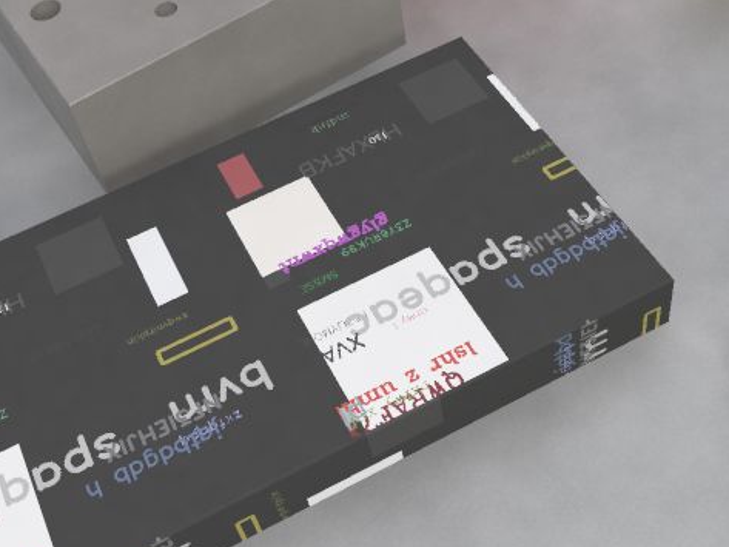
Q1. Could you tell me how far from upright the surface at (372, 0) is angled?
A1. 0°

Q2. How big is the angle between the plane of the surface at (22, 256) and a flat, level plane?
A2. 0°

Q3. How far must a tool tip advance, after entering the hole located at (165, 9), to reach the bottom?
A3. 0.4 cm

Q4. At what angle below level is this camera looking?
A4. 53°

